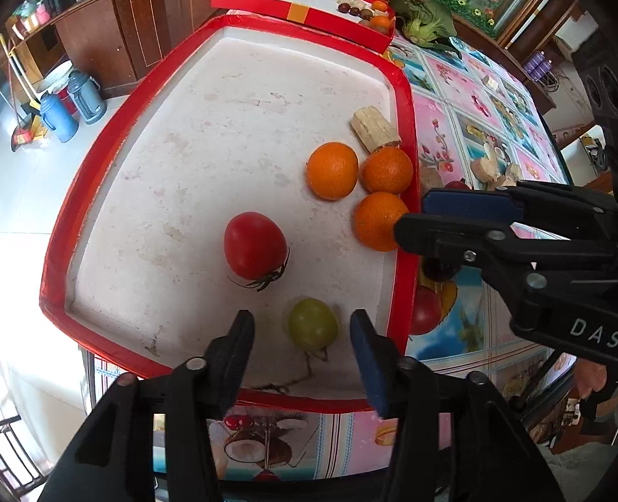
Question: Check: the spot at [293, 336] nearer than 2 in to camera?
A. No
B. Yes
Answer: A.

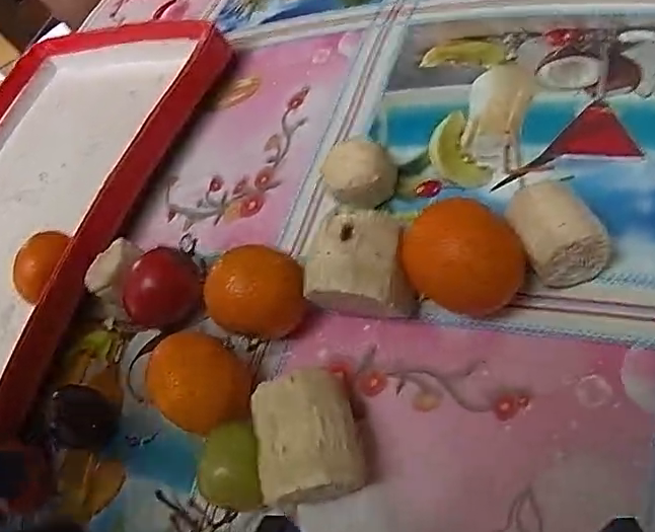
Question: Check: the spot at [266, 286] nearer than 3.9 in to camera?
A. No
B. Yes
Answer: A.

